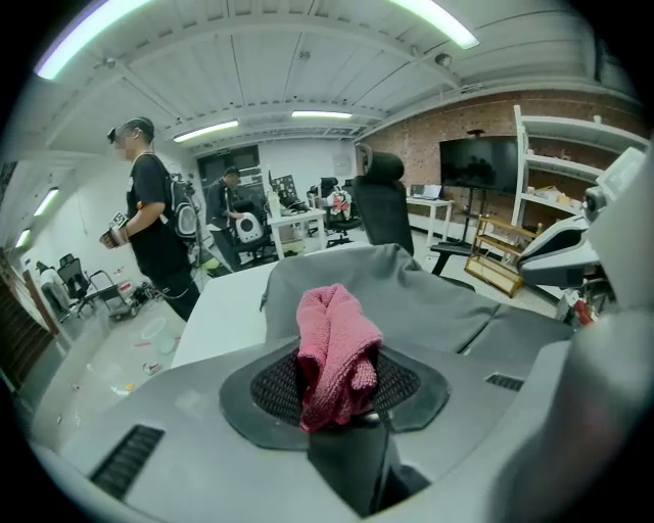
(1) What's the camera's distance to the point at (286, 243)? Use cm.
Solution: 257.1 cm
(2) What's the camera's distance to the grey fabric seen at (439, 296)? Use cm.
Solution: 20.2 cm
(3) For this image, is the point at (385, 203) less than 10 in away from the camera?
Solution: no
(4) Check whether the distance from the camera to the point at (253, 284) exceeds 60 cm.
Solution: no
